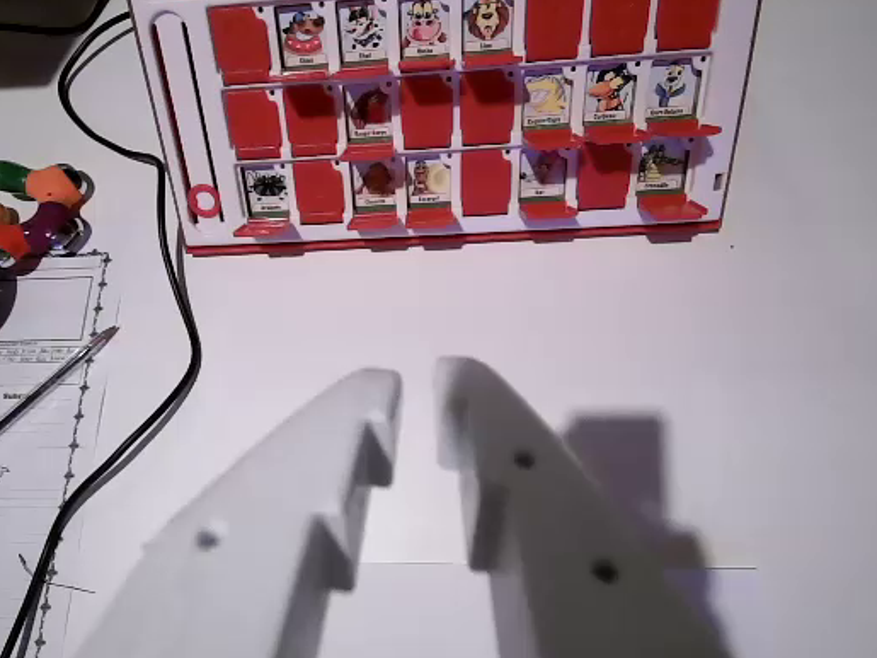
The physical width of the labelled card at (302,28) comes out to 2.3 cm.
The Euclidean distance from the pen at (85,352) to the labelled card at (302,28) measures 21.9 cm.
